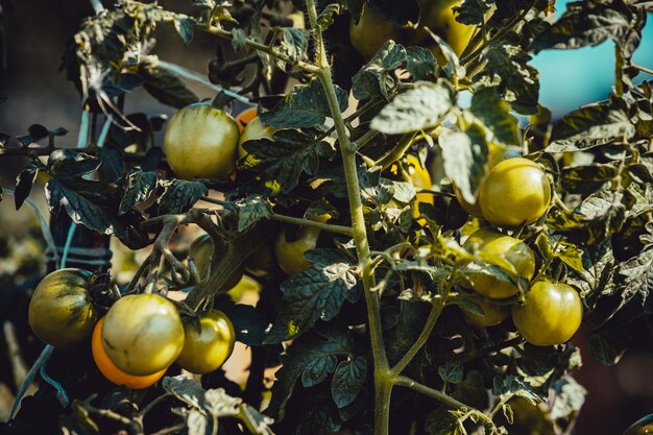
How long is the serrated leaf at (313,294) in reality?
Probably 9.6 cm.
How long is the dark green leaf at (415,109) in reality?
Probably 6.0 cm.
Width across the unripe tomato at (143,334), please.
About 6.3 cm across.
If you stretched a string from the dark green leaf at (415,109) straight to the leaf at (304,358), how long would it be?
Roughly 26.9 cm.
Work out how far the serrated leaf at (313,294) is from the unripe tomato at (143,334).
I'd say 15.1 cm.
